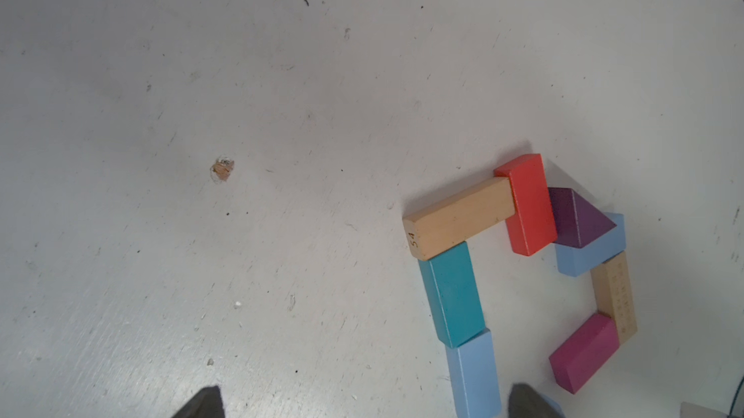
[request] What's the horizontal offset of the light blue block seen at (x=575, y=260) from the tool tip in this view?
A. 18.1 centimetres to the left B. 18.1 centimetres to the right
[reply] B
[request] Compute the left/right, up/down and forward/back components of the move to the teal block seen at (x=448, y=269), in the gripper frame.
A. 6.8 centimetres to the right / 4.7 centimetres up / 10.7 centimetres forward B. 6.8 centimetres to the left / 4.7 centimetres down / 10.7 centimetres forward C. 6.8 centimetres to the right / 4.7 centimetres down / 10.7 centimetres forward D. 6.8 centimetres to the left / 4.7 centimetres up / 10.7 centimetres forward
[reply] C
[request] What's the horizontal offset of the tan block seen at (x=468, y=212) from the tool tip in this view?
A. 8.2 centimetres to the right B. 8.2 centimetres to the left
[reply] A
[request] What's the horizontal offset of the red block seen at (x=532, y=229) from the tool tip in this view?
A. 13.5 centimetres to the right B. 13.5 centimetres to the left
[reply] A
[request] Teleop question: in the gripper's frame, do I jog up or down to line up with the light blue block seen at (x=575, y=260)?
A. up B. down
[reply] B
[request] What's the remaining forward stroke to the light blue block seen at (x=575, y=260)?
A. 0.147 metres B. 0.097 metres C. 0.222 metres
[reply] A
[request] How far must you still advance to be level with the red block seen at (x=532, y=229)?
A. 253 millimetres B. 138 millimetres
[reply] B
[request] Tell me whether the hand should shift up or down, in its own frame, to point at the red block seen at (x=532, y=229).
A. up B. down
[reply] B
